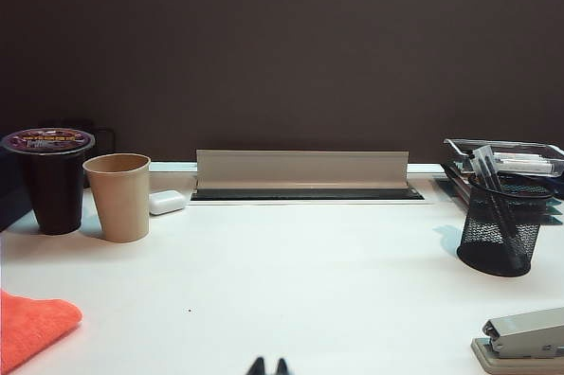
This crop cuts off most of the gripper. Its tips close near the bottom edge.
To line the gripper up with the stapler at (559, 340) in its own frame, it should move 20.4 centimeters to the right and 18.3 centimeters down.
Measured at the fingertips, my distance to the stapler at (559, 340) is 33.1 centimeters.
